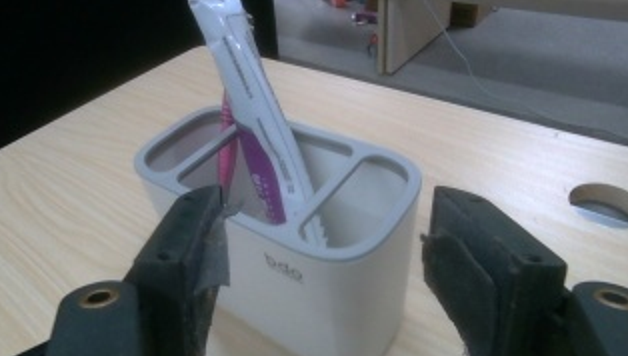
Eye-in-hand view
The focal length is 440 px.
The z-distance from the camera to the spot at (x=421, y=135) is 16.9 inches.
With the spot at (x=263, y=85) set to zero depth, the spot at (x=19, y=279) sits at 3.8 inches.
The spot at (x=93, y=265) appears at a camera distance of 12.9 inches.
Seen from the camera, the spot at (x=121, y=13) lies at a depth of 32.7 inches.
